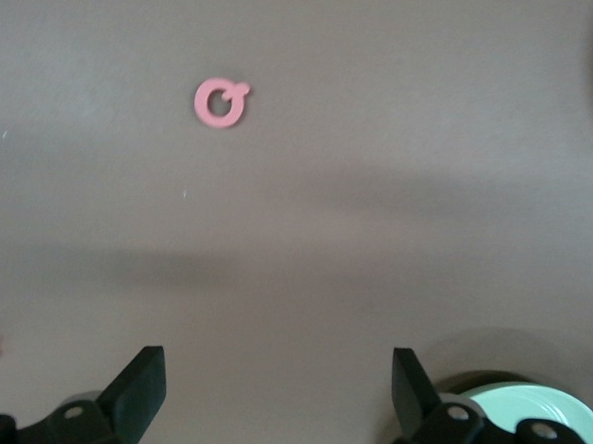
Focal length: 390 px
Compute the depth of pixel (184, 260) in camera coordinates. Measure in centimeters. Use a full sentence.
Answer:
The depth of pixel (184, 260) is 29.6 centimeters.
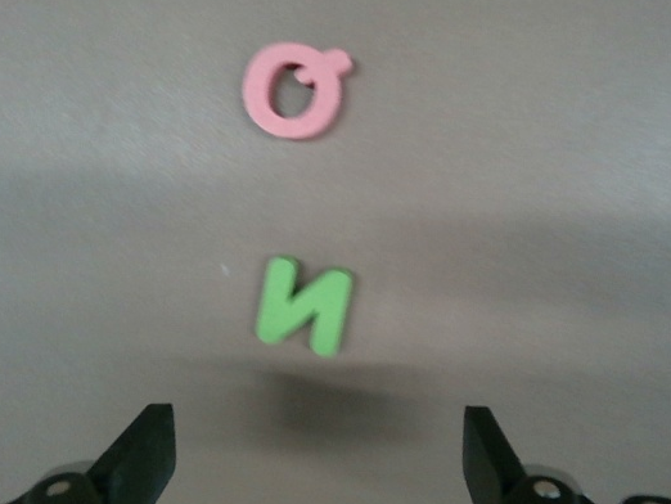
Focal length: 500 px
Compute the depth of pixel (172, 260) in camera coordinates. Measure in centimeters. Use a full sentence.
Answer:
The depth of pixel (172, 260) is 19.1 centimeters.
